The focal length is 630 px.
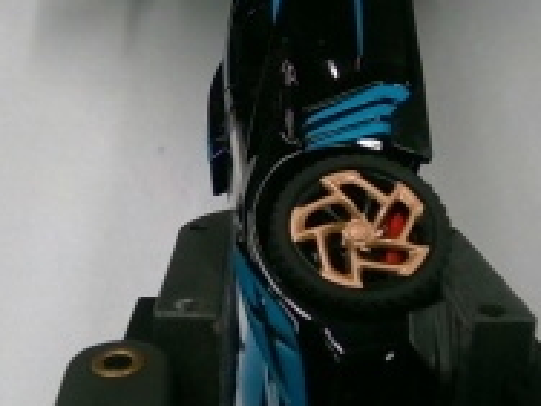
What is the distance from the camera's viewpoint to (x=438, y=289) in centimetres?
7.6

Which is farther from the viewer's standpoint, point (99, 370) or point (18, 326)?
point (18, 326)

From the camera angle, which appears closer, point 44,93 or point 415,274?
point 415,274

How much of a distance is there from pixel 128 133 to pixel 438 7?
4.19 inches

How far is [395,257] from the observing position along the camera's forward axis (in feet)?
0.249

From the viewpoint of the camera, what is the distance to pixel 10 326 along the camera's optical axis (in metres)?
0.135

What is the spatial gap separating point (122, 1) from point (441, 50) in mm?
101

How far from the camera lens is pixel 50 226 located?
15.1 centimetres

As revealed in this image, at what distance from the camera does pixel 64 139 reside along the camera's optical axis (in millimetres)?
167

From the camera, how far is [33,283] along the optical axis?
0.142 m

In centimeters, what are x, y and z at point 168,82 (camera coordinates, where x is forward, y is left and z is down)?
(18.0, 3.0, -3.5)

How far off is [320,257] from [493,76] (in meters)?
0.131

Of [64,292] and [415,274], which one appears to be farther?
[64,292]

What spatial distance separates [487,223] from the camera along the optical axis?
154 mm

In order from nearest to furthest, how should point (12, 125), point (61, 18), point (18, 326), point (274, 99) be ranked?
point (274, 99)
point (18, 326)
point (12, 125)
point (61, 18)

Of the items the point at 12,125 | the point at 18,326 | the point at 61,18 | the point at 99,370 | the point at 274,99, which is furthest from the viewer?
the point at 61,18

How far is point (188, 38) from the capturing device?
0.623 feet

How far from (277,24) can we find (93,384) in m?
0.062

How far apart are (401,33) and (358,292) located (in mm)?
43

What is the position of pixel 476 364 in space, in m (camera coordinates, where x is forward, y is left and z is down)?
(0.071, -0.023, 0.018)

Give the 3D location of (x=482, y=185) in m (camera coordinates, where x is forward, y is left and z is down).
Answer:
(0.160, -0.054, -0.004)

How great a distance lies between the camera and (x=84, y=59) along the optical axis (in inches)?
7.27
